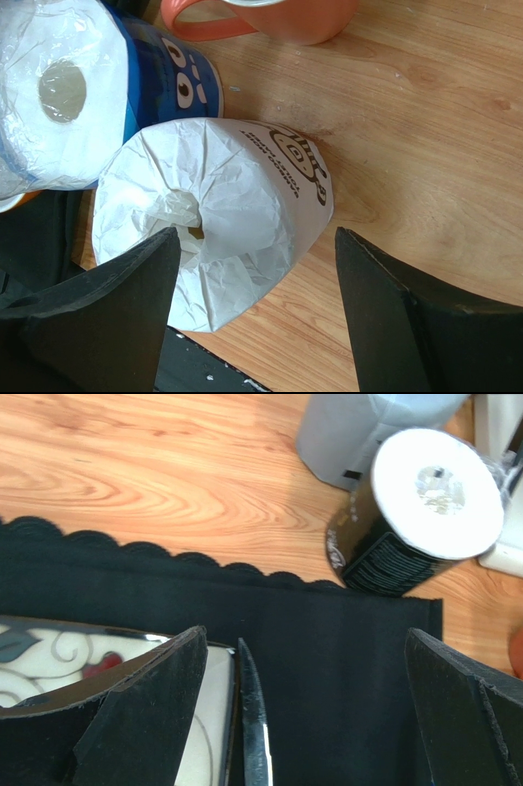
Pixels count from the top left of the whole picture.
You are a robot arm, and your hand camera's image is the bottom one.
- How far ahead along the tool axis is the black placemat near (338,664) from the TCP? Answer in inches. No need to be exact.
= 2
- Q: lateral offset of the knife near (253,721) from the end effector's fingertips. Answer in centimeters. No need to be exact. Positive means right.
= -4
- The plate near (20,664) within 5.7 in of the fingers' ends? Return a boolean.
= false
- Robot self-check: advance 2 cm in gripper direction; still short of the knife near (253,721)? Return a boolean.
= false
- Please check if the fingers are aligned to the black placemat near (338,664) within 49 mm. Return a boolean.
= false
